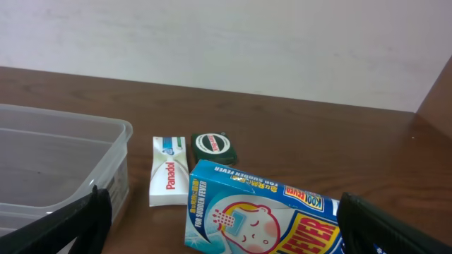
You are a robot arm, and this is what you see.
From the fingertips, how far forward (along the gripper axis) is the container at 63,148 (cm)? 17.9 centimeters
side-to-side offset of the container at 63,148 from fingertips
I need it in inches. 8.1 inches left
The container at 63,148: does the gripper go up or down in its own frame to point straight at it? down
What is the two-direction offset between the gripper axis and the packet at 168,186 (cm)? 6.9 centimeters left, 11.2 centimeters down
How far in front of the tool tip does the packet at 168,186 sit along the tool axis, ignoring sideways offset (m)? 0.152 meters
